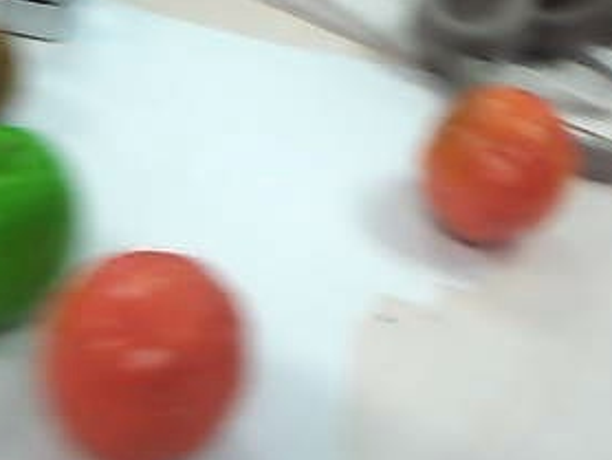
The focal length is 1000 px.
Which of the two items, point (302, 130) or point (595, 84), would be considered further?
point (595, 84)

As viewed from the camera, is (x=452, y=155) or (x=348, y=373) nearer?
(x=348, y=373)

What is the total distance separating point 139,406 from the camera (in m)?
0.323

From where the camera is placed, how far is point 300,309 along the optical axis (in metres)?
0.449

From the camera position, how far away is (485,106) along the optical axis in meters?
0.483

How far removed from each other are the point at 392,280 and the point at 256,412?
11.3 centimetres

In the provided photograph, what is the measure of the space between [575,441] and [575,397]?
0.086 ft

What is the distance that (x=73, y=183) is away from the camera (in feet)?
1.298

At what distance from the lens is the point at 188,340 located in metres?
0.327

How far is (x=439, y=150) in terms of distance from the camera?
48.6 centimetres

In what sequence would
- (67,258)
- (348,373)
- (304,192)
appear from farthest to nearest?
(304,192) → (348,373) → (67,258)

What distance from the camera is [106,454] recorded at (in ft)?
1.110

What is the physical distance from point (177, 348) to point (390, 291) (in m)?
0.166

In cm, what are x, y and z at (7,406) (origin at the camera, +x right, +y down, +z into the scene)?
(-11.2, 6.6, 37.5)

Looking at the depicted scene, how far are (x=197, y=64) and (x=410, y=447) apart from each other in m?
0.304

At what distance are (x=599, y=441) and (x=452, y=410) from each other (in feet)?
0.203

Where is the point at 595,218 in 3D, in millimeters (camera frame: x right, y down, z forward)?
(158, -6, 553)

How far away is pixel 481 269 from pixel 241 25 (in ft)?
0.863

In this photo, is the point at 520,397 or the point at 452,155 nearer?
the point at 520,397

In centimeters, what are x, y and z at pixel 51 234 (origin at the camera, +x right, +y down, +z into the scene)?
(-9.7, 0.2, 37.9)

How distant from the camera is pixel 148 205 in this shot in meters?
0.489

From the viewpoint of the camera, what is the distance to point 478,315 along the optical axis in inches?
18.42

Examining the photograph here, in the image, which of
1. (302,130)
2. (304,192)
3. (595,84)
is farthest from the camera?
(595,84)
